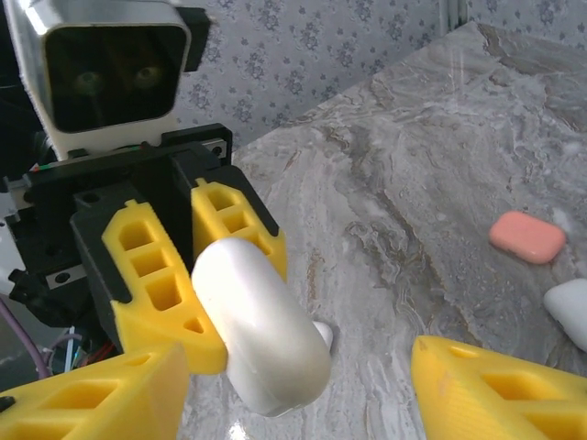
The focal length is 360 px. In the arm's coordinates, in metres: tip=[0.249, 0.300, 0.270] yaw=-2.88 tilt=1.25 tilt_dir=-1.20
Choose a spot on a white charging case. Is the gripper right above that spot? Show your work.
White charging case: pixel (278, 368)
Going straight down, the gripper lands at: (312, 373)
Error right in the picture ≈ -0.010 m
Error up in the picture ≈ 0.002 m
Picture right, in the arm's axes = (cos(yaw), sin(yaw)) = (cos(-2.88), sin(-2.88)) = (-0.966, -0.259)
Picture up, in the arm's axes = (-sin(yaw), cos(yaw)) = (0.259, -0.966)
Move = error right * picture right + error up * picture up = -0.010 * (-0.966, -0.259) + 0.002 * (0.259, -0.966) = (0.010, 0.001) m
Goal = tip + move = (0.249, 0.300) + (0.010, 0.001) = (0.259, 0.301) m
Distance to move = sqrt(0.010^2 + 0.001^2) = 0.010 m
Lined up (within 0.02 m)? 0.010 < 0.02, so yes
